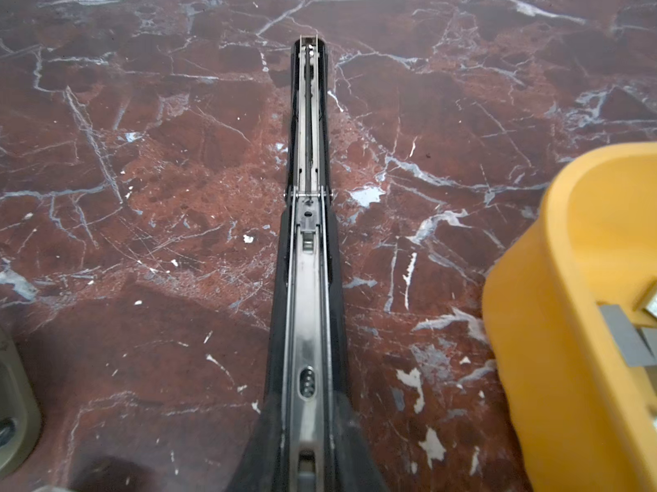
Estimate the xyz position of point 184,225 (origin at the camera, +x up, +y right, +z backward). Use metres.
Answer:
(0.011, -0.086, -0.159)

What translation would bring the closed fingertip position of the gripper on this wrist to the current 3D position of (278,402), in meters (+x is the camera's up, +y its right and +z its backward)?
(0.012, -0.003, 0.021)

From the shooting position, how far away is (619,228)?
0.477 feet

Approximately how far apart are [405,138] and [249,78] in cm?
13.7

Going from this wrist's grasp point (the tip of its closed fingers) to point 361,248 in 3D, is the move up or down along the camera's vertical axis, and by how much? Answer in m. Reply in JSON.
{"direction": "up", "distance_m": 0.050}

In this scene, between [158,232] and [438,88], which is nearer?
[158,232]

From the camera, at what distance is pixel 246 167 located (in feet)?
0.60

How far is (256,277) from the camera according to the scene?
5.79 inches

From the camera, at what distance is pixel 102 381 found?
4.64 inches

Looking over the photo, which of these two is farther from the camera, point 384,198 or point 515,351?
point 384,198

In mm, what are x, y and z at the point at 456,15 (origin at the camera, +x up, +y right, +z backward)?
(217, 127, -294)

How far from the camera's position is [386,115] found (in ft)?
0.71

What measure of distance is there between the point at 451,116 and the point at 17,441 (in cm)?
29.8

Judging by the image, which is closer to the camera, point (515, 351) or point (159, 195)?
point (515, 351)

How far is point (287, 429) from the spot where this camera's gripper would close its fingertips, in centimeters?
1.1

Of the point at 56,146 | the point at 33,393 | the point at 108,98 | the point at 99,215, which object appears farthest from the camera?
the point at 108,98

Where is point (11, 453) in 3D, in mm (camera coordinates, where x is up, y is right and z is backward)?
(-77, -126, -98)

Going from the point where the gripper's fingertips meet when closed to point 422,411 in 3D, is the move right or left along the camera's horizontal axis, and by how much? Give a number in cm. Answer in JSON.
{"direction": "right", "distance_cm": 5.0}

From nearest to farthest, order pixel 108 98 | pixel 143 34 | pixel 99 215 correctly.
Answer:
pixel 99 215
pixel 108 98
pixel 143 34

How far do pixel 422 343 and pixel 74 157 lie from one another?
246mm

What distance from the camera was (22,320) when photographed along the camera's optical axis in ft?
0.42

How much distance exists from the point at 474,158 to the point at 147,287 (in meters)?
0.22

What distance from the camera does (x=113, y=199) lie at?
0.539 feet

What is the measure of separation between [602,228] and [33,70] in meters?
0.42

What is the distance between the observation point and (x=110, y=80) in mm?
219

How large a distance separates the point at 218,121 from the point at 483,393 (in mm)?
225

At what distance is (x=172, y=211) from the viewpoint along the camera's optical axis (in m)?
0.16
